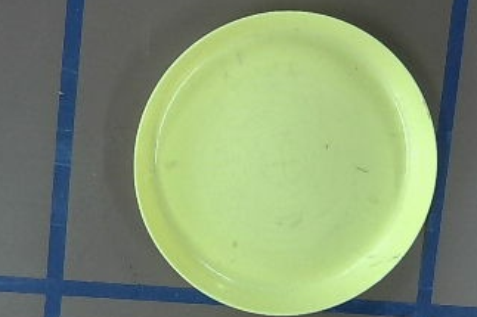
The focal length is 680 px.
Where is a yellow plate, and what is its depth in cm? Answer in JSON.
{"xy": [288, 154], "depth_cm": 42.6}
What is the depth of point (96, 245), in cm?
42.3
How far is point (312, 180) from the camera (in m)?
0.429
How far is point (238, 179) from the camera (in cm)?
42.4
